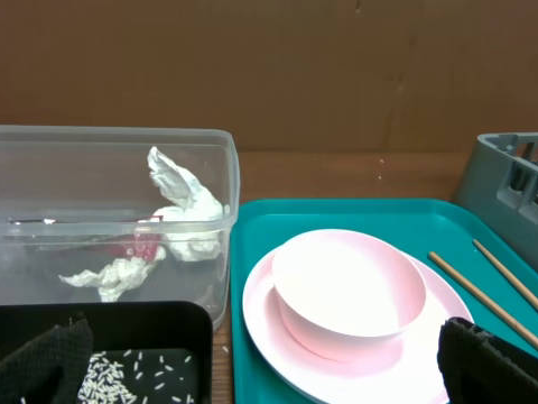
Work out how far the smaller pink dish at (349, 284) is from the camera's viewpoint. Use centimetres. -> Roughly 32 cm
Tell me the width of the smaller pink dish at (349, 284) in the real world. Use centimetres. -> Roughly 11 cm
